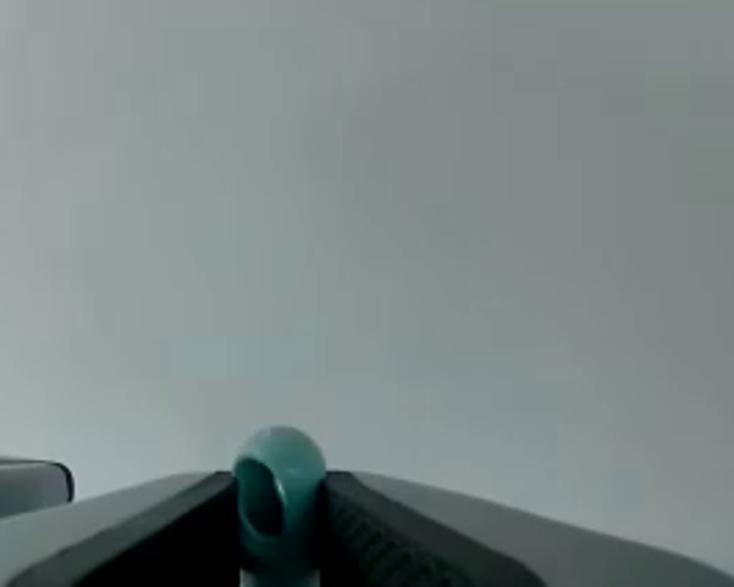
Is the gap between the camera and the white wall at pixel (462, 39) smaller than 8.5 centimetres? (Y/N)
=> N
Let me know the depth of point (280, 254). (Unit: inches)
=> 9.1 inches
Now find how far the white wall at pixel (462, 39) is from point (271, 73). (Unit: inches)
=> 4.4 inches
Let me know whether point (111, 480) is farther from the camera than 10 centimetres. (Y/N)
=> Y
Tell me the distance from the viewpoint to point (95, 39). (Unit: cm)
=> 26.5 centimetres
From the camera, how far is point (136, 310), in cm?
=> 26.3 centimetres
